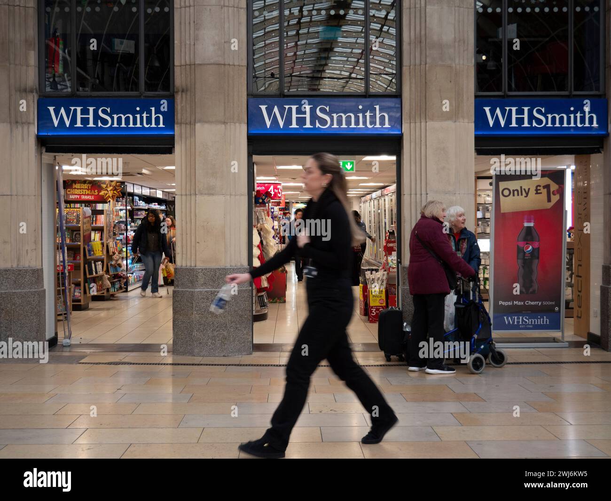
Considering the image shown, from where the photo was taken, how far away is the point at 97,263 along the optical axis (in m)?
14.1

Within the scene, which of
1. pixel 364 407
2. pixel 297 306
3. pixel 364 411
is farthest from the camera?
pixel 297 306

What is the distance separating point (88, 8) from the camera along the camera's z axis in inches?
334

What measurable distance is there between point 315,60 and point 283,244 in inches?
562

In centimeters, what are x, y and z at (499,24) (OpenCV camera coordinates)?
(251, -292, 854)

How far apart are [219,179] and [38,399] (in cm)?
330

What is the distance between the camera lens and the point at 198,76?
8008 mm

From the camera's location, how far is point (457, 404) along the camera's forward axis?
582cm

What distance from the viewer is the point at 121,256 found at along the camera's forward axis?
1576cm

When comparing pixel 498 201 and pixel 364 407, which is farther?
pixel 498 201

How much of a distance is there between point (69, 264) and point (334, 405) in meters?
8.79

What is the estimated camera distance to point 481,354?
24.0ft

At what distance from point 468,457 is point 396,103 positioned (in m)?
5.05

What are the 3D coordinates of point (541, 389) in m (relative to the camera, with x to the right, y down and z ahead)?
(2.28, 1.34, 6.37)

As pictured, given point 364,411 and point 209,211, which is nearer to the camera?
point 364,411

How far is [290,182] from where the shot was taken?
17.0 m

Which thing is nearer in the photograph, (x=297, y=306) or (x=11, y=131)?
(x=11, y=131)

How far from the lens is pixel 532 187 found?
27.9 ft

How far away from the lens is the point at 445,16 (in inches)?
320

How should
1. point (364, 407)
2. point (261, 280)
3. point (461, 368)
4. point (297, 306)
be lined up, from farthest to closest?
point (297, 306)
point (261, 280)
point (461, 368)
point (364, 407)

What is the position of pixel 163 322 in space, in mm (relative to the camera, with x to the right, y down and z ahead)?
(-2389, 1201, 11102)

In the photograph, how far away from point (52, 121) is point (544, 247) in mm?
6488
